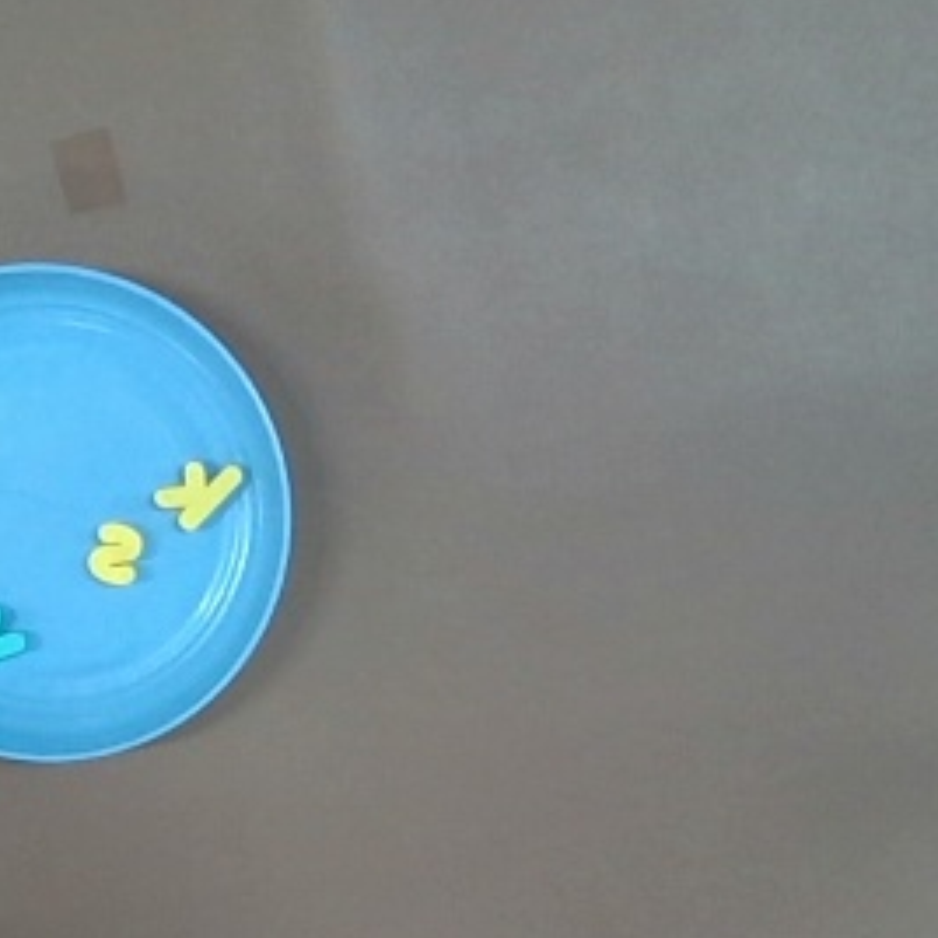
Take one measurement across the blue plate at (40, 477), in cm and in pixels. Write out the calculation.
Actual span ≈ 19.8 cm
Edge pixels: (42, 267), (42, 761)
Apparent span = 761 - 267 = 494 px
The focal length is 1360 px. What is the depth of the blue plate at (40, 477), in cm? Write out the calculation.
Distance = focal length · actual span / apparent span = 1360 · 19.8 / 494 = 54.5 cm
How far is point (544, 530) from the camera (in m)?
0.565
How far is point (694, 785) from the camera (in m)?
0.583
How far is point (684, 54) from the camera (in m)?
0.534
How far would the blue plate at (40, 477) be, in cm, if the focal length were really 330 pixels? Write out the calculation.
Distance = focal length · actual span / apparent span = 330 · 19.8 / 494 = 13.2 cm
